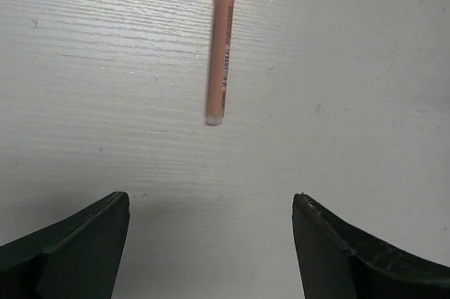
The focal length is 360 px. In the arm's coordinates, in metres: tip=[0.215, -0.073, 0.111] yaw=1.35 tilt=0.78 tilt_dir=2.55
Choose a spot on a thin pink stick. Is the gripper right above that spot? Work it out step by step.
Thin pink stick: pixel (220, 48)
Where the gripper would land: (163, 161)
Error right in the picture ≈ 0.037 m
Error up in the picture ≈ 0.075 m
Picture right, in the arm's axes = (cos(yaw), sin(yaw)) = (cos(1.35), sin(1.35)) = (0.219, 0.976)
Picture up, in the arm's axes = (-sin(yaw), cos(yaw)) = (-0.976, 0.219)
Move = error right × picture right + error up × picture up = 0.037 × (0.219, 0.976) + 0.075 × (-0.976, 0.219) = (-0.065, 0.053) m
Target = tip + move = (0.215, -0.073) + (-0.065, 0.053) = (0.150, -0.020) m
Length of the move = √((-0.065)² + 0.053²) = 0.084 m
Lined up (within 0.02 m)? 0.084 ≥ 0.02, so no
